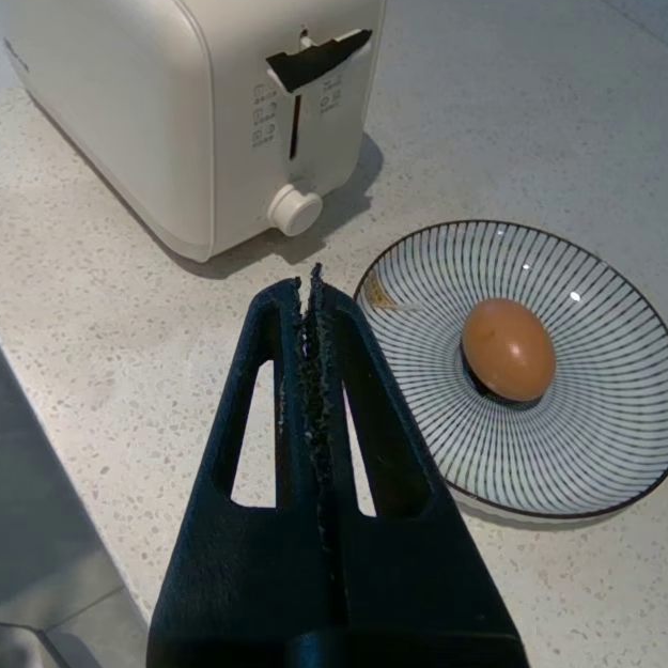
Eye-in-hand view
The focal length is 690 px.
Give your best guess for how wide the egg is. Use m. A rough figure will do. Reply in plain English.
I'd say 0.06 m.
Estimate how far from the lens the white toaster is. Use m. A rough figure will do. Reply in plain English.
I'd say 0.29 m.
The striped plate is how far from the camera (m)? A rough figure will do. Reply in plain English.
Estimated at 0.36 m.
